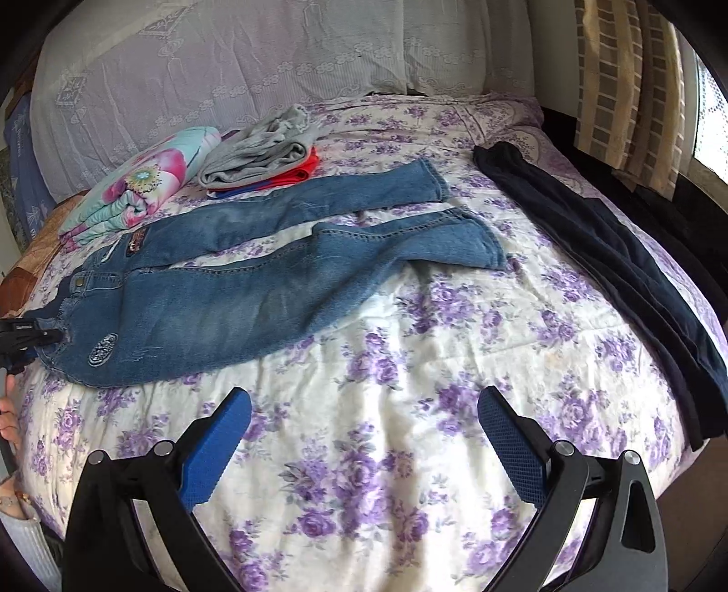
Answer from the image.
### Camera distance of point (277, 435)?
Roughly 16.0 centimeters.

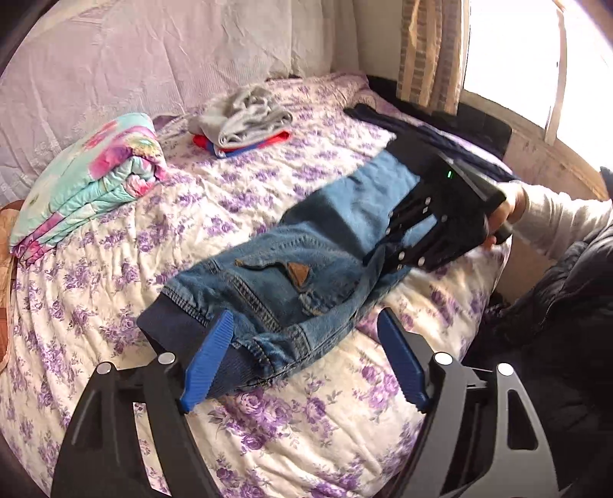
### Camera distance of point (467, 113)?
Roughly 74.7 centimeters.

